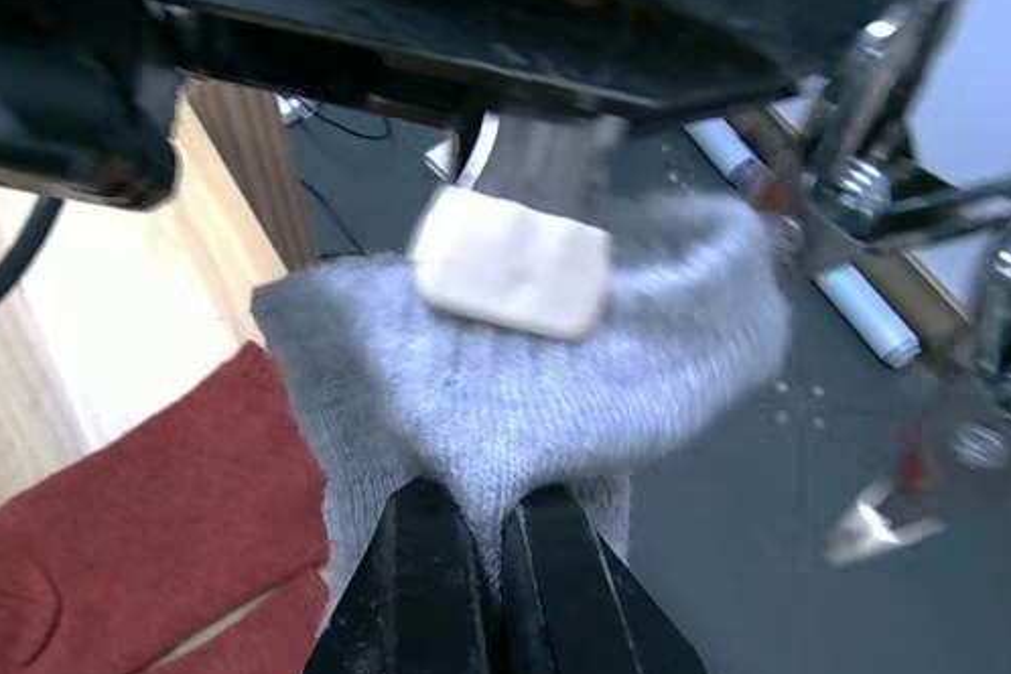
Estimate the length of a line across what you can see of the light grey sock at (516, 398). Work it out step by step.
Real span ≈ 6.7 cm
Edge pixels: (312, 444), (789, 337)
Apparent span = √((789 - 312)² + (444 - 337)²) = 489 px
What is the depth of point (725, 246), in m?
0.096
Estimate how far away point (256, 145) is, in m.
0.411
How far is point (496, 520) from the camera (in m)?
0.086
